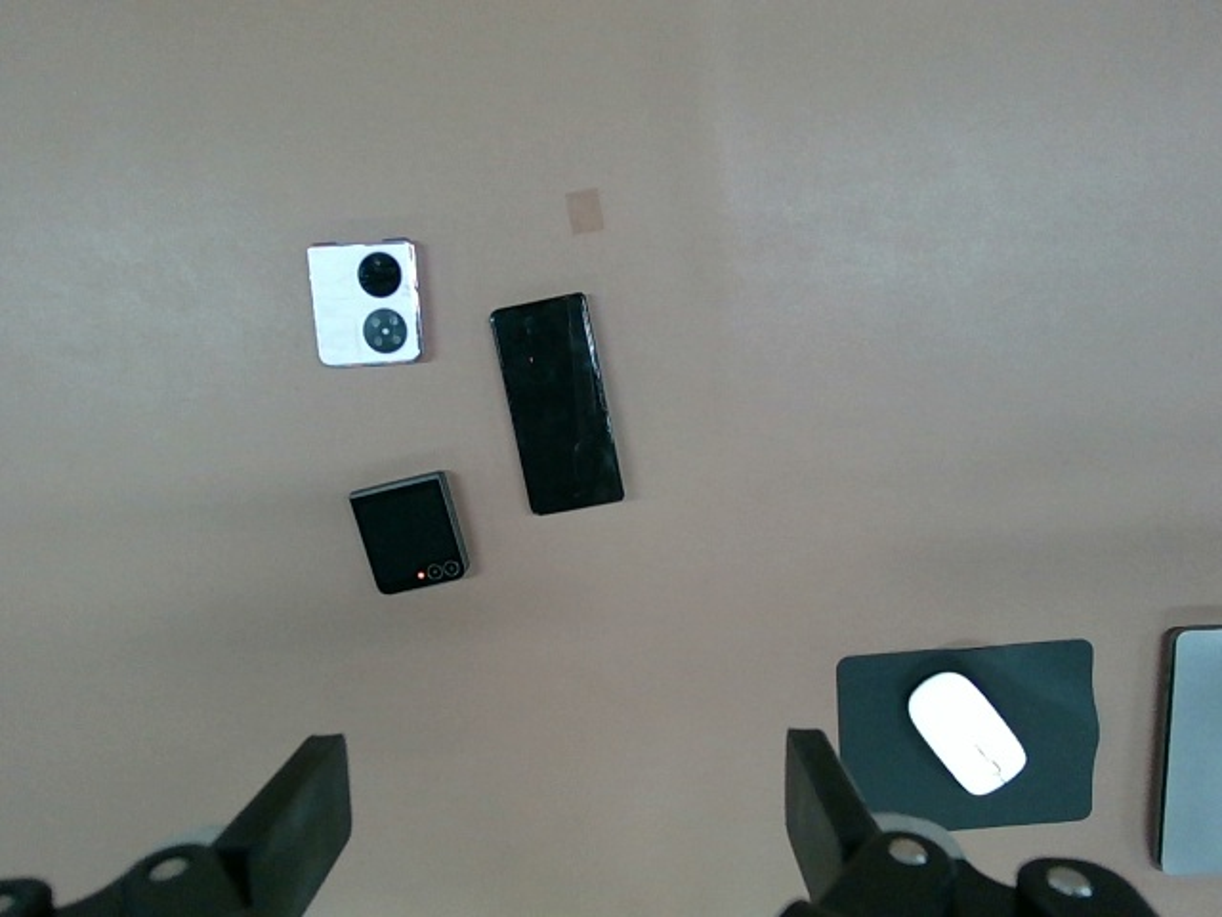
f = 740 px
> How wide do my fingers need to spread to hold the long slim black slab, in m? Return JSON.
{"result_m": 0.071}
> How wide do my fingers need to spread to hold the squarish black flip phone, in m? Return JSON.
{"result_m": 0.074}
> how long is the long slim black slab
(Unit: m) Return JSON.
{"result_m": 0.156}
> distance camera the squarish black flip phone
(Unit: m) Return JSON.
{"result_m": 0.558}
